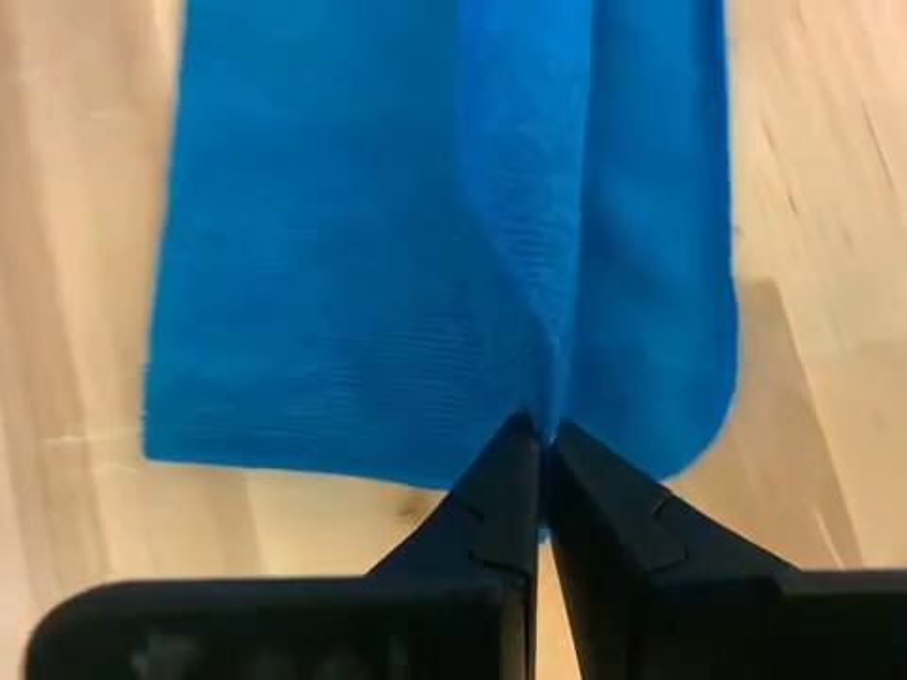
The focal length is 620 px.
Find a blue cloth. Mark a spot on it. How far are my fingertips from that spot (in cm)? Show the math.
Where the fingertips would meet: pixel (554, 445), depth ≈ 10.9 cm
Blue cloth: pixel (446, 261), depth ≈ 14.7 cm
Ahead = object depth − fingertip depth = 14.7 − 10.9 = 3.8 cm
Right of the fingertips ≈ -2.2 cm
Down from the fingertips ≈ -3.7 cm
Total distance = √(ahead² + right² + down²) = √(3.8² + (-2.2)² + (-3.7)²) = 5.7 cm
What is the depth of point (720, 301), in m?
0.134
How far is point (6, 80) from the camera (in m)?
0.177
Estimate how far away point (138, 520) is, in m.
0.160
